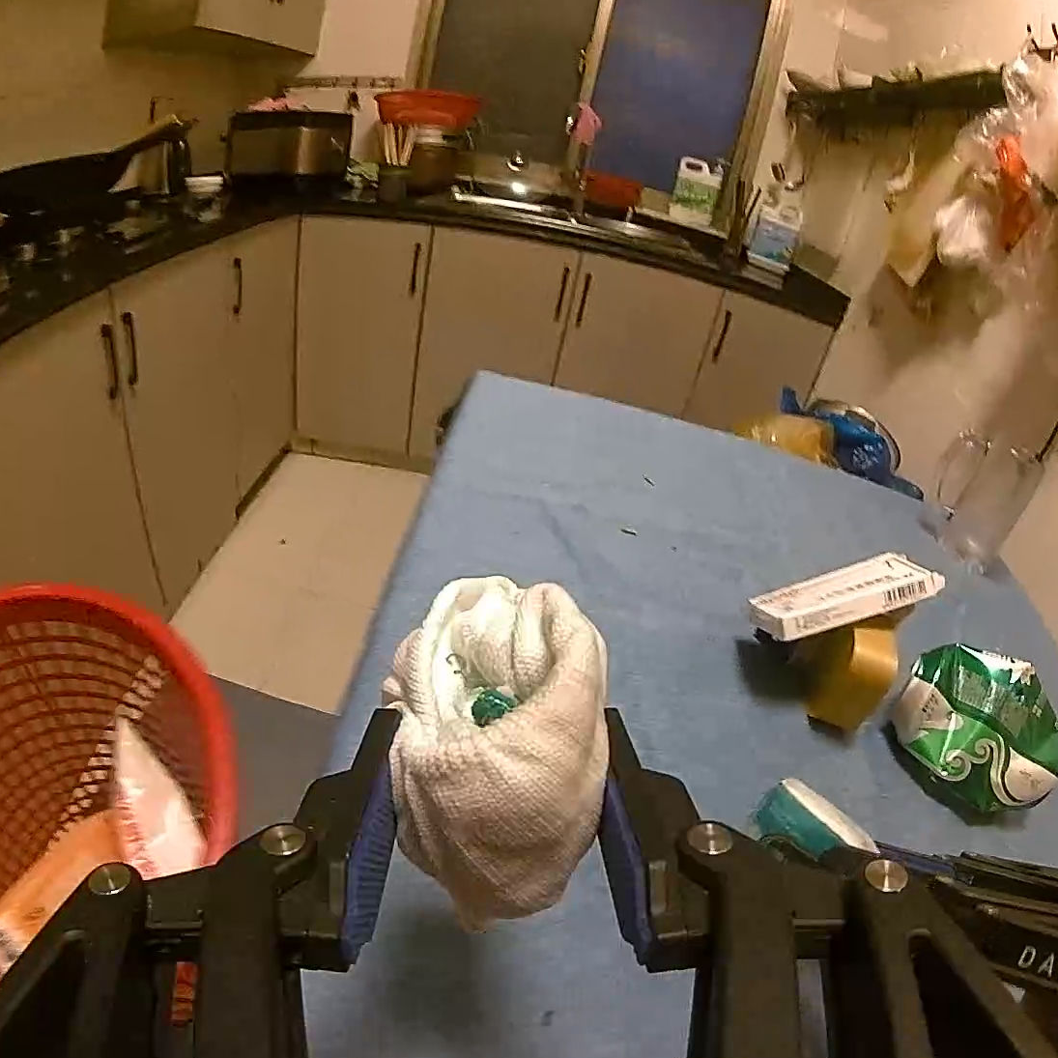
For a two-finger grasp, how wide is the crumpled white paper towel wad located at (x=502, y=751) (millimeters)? about 40 mm
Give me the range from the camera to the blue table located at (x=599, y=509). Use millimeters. about 449 mm
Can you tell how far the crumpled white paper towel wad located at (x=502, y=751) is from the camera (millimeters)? about 92 mm
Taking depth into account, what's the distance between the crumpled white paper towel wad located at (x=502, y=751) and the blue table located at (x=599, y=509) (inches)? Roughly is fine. about 15 in
